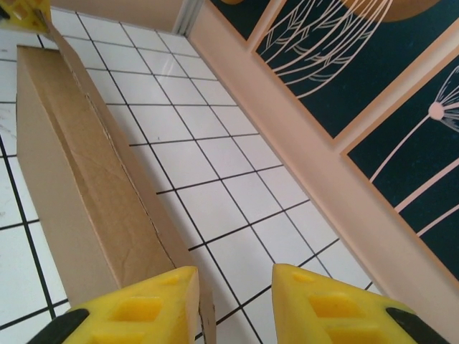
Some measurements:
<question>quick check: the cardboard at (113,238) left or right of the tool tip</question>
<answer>left</answer>
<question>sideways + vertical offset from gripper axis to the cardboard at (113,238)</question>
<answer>left: 8.3 cm; down: 5.4 cm</answer>
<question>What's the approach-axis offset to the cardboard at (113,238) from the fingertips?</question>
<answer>8.7 cm</answer>
